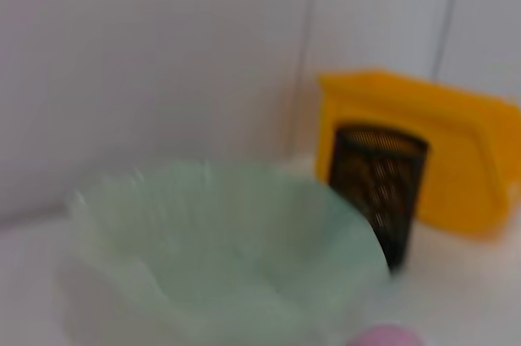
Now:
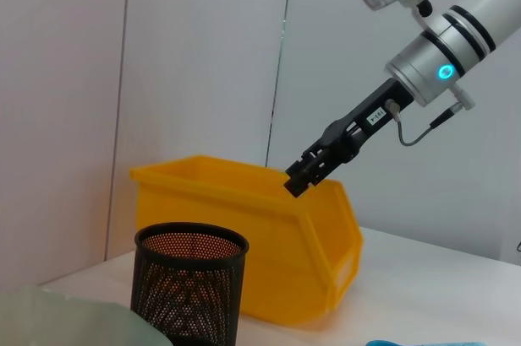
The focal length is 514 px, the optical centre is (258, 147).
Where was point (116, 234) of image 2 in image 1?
[297, 135]
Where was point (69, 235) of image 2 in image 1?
[263, 130]
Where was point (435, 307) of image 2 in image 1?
out of view
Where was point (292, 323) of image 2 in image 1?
[457, 227]
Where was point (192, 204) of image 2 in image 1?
[373, 112]
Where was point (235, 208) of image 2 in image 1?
[415, 119]
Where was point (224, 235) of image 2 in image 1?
[407, 138]
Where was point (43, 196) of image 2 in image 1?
[247, 94]
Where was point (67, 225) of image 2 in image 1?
[262, 121]
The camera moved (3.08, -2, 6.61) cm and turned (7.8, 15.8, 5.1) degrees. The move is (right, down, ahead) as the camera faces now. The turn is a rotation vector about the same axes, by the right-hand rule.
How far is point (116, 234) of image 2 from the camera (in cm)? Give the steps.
Match in image 1: (297, 135)
Lens distortion: small
With the camera's turn undone = (297, 135) rotated by (-7.8, -15.8, -5.1) degrees = (155, 209)
Disparity in x = 155 - 116 = 39 px
Pixels from centre = 155 - 258 = -103 px
Depth = (focal length * move right - pixels from centre * move ahead) / disparity = (514 * 3.08 - (-103) * 6.61) / 39 = (1583.12 - (-680.83)) / 39 = 2263.95 / 39 = 58.0 cm
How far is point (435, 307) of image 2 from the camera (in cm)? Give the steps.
Match in image 1: out of view, so can't triangulate
Depth by eye ~ 55.7 cm
